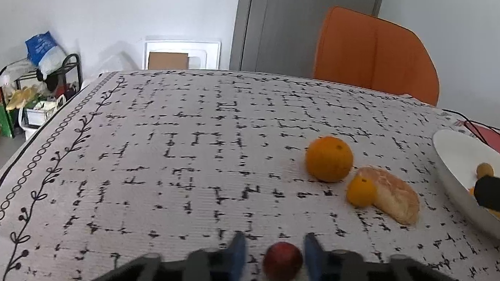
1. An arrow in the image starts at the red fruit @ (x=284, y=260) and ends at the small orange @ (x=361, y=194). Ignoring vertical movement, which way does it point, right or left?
right
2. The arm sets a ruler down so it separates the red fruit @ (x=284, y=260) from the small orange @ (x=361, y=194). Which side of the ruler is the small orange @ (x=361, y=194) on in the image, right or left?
right
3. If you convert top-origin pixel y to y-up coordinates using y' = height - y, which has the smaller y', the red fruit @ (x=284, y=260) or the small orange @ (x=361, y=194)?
the red fruit
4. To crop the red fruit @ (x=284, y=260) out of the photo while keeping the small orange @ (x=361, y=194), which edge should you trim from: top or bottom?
bottom
